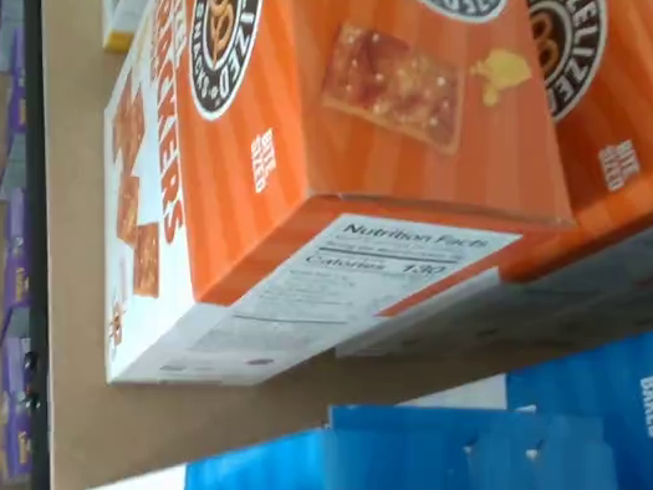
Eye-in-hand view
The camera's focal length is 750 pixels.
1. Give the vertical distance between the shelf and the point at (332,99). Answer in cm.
21.0
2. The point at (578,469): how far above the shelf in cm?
21.3
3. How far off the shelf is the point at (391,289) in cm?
15.7
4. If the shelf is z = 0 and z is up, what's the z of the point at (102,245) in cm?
0.0
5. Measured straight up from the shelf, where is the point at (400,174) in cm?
21.1
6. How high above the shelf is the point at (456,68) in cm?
21.1
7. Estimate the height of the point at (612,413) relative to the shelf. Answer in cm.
16.8
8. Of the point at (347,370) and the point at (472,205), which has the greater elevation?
point at (472,205)
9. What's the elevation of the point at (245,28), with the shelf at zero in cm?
18.7
